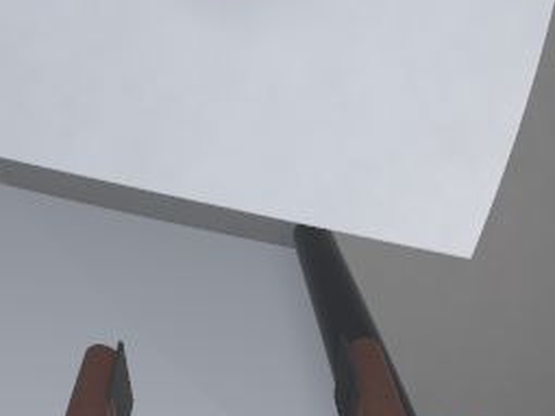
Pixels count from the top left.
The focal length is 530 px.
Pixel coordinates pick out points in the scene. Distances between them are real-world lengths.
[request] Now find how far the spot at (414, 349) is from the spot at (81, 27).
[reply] 48.5 inches
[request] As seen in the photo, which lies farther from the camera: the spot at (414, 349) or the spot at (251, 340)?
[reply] the spot at (414, 349)
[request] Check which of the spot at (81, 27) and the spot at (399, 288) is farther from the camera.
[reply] the spot at (399, 288)
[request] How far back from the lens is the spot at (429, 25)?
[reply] 15.4 inches
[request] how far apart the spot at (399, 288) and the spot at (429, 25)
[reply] 38.2 inches
